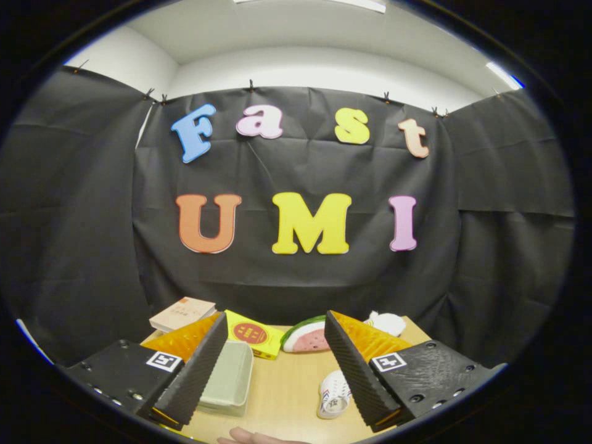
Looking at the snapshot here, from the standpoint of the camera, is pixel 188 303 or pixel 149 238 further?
pixel 149 238

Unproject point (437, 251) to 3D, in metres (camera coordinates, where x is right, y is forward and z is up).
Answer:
(0.788, 0.880, -0.182)

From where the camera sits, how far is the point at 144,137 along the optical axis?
30.69 inches

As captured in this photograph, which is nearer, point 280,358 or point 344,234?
point 280,358

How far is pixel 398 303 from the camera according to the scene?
2.865ft

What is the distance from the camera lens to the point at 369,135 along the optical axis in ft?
2.84

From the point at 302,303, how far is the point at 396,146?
39.78 inches

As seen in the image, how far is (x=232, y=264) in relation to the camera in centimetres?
82.9

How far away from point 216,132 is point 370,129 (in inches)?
30.68

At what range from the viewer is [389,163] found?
0.86 metres

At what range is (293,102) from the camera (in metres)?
0.85

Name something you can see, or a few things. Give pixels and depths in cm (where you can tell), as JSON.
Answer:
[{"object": "red round emblem", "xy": [253, 333], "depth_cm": 56.5}, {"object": "light wooden tabletop", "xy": [287, 382]}]

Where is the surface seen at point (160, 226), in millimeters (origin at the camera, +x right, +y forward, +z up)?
(-660, 806, -22)

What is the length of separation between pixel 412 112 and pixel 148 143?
1577mm

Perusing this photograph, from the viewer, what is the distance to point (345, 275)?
2.786 feet

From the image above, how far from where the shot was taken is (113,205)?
676 mm

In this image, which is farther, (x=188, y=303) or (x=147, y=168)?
(x=147, y=168)

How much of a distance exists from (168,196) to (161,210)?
3.40 inches
